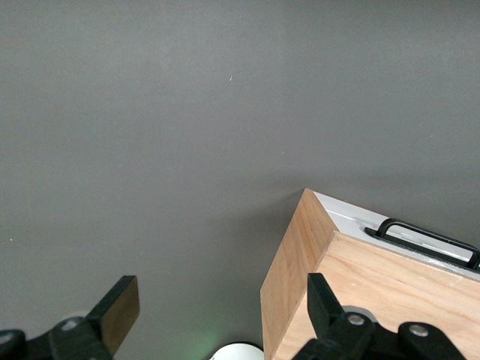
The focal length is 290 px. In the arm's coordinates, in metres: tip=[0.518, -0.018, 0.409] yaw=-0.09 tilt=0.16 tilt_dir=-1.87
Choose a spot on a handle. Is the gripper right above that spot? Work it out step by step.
Handle: pixel (445, 239)
Going straight down, the gripper lands at: (244, 163)
Offset right in the image ~ 0.305 m
Offset up in the image ~ -0.092 m
Image right, in the arm's axes = (cos(yaw), sin(yaw)) = (cos(-0.09), sin(-0.09)) = (0.996, -0.090)
Image up, in the arm's axes = (-sin(yaw), cos(yaw)) = (0.090, 0.996)
Move = offset right * image right + offset up * image up = 0.305 * (0.996, -0.090) + (-0.092) * (0.090, 0.996) = (0.295, -0.119) m
New position = tip + move = (0.518, -0.018) + (0.295, -0.119) = (0.813, -0.137) m
Distance to move = sqrt(0.295**2 + (-0.119)**2) = 0.318 m
Lined up (within 0.02 m)? 0.318 >= 0.02, so no
